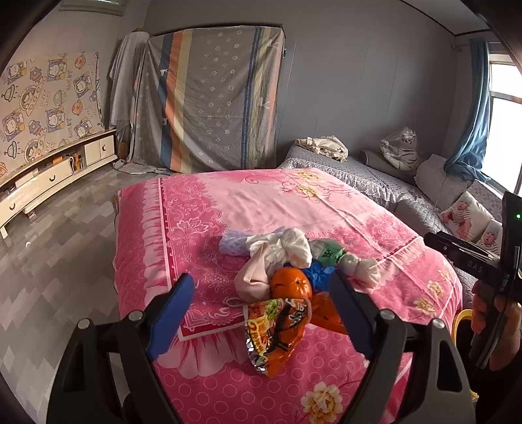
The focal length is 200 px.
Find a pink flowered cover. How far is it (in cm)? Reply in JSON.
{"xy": [173, 221], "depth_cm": 37.0}
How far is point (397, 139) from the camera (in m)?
1.66
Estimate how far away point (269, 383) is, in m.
0.16
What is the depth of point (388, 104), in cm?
169.5
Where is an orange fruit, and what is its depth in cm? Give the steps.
Location: (289, 281)
Edges: (270, 282), (310, 283)
Span in pixels = √((310 − 270)² + (283 − 282)²) = 40 px
Real span ≈ 5.2 cm
Distance = focal length × real span / span in pixels = 200 × 5.2 / 40 = 26.0 cm
